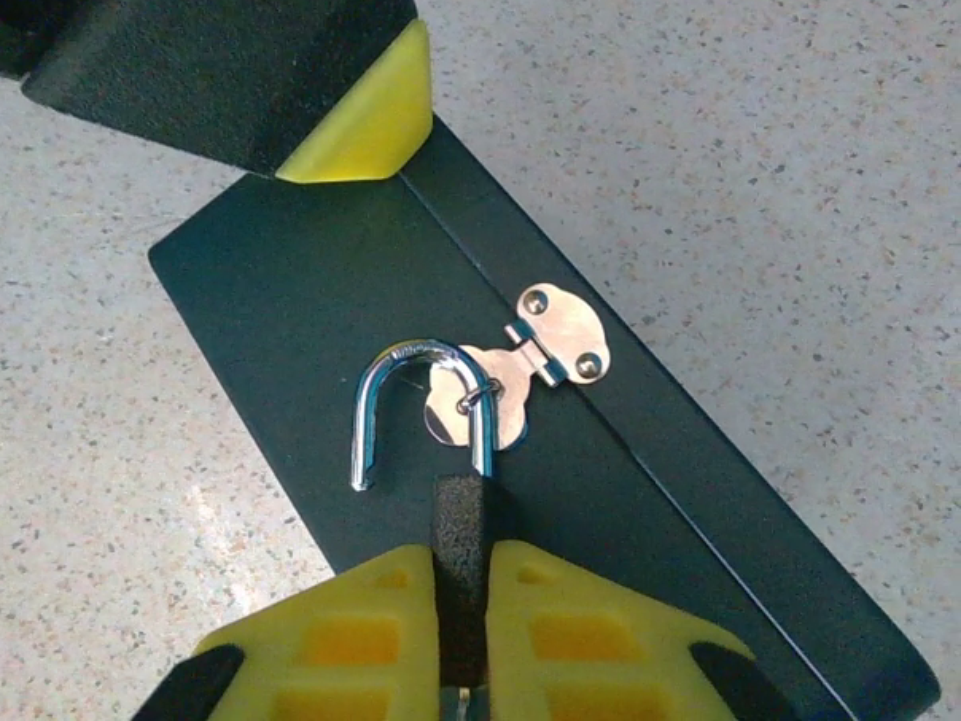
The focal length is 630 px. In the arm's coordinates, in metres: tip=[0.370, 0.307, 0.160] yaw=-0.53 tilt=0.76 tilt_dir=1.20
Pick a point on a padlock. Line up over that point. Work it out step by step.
Padlock: pixel (463, 506)
Spot straight below the gripper: (463, 576)
Gap right in the picture ≈ 0.001 m
Gap up in the picture ≈ 0.010 m
Picture right, in the arm's axes = (cos(yaw), sin(yaw)) = (cos(-0.53), sin(-0.53)) = (0.863, -0.506)
Picture up, in the arm's axes = (-sin(yaw), cos(yaw)) = (0.506, 0.863)
Move = gap right × picture right + gap up × picture up = 0.001 × (0.863, -0.506) + 0.010 × (0.506, 0.863) = (0.006, 0.008) m
Target = tip + move = (0.370, 0.307) + (0.006, 0.008) = (0.376, 0.315) m
Length of the move = √(0.006² + 0.008²) = 0.010 m
Lined up to begin with (within 0.02 m)? 0.010 < 0.02, so yes
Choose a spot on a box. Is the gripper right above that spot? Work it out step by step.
Box: pixel (309, 276)
Spot straight below the gripper: (463, 576)
Gap right in the picture ≈ -0.036 m
Gap up in the picture ≈ 0.060 m
Picture right, in the arm's axes = (cos(yaw), sin(yaw)) = (cos(-0.53), sin(-0.53)) = (0.863, -0.506)
Picture up, in the arm's axes = (-sin(yaw), cos(yaw)) = (0.506, 0.863)
Move = gap right × picture right + gap up × picture up = -0.036 × (0.863, -0.506) + 0.060 × (0.506, 0.863) = (-0.001, 0.070) m
Target = tip + move = (0.370, 0.307) + (-0.001, 0.070) = (0.369, 0.377) m
Length of the move = √((-0.001)² + 0.070²) = 0.070 m
Lined up (within 0.02 m)? 0.070 ≥ 0.02, so no
